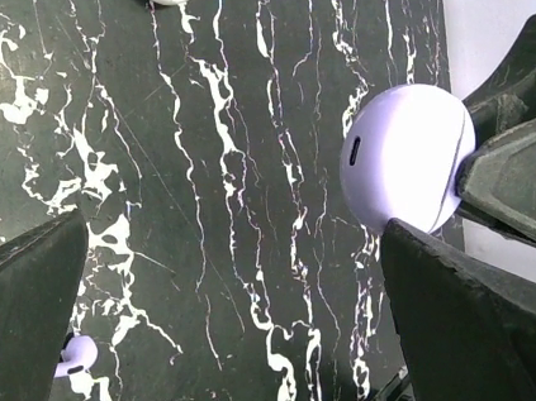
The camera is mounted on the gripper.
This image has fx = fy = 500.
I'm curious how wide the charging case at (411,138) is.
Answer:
3.5 centimetres.
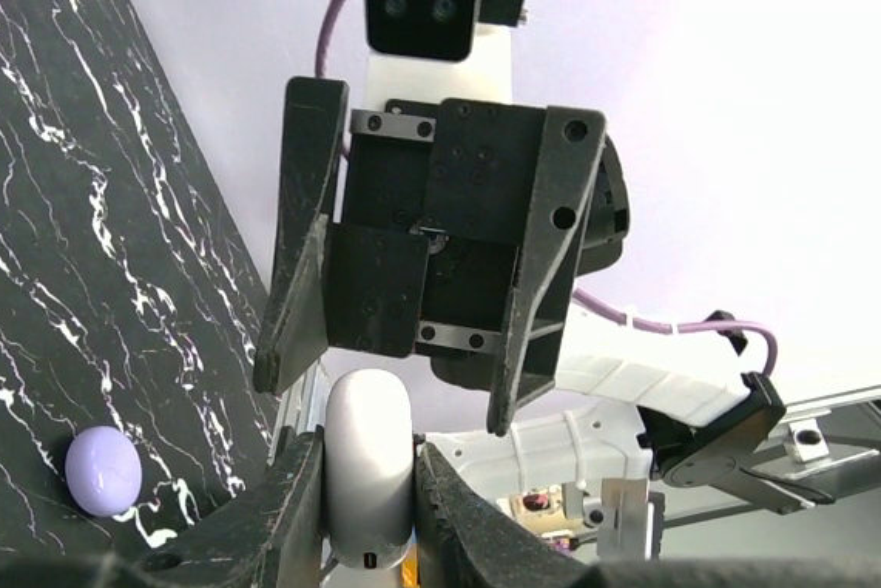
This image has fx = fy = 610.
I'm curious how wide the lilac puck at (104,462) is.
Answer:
4.2 centimetres.
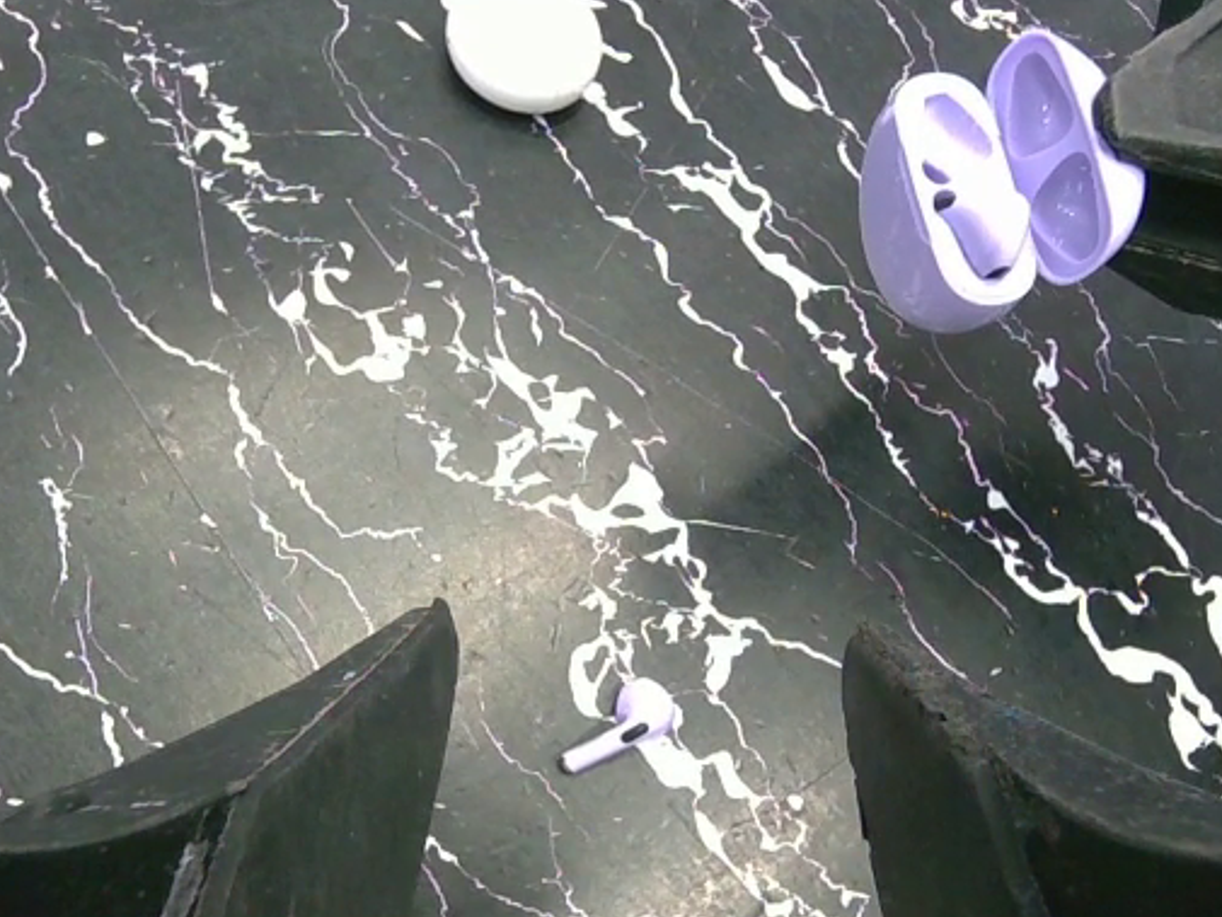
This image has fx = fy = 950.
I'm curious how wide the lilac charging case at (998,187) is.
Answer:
4.7 centimetres.
